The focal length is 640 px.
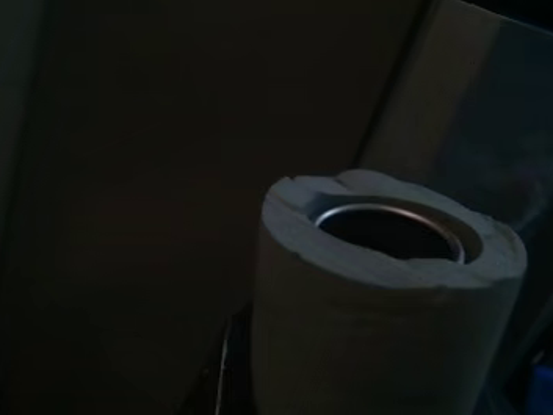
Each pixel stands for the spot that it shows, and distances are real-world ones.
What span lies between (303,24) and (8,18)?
15.94 inches

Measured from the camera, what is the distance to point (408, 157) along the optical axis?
0.45 meters

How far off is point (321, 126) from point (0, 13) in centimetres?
43.7

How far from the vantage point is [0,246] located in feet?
2.87

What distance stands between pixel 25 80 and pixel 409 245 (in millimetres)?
782

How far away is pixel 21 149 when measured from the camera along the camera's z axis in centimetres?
80.5

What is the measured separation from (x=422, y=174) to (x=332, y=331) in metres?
0.40

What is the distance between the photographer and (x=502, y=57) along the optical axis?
0.43 m

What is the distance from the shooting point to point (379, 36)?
0.45m

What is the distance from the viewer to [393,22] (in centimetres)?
43.7

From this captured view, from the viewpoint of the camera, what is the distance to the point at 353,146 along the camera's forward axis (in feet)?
1.55

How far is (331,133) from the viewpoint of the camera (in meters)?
0.48

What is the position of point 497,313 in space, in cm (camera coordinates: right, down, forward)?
(2.1, 1.0, 6.2)

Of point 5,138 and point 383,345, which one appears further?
point 5,138

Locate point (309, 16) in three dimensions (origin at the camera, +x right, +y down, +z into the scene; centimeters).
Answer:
(2.5, -14.7, 48.1)

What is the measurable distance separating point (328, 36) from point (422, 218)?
1.373ft

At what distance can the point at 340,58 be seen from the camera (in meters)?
0.47

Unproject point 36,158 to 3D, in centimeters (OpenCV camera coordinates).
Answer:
(-29.8, -6.1, 78.5)

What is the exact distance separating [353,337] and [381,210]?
23 mm
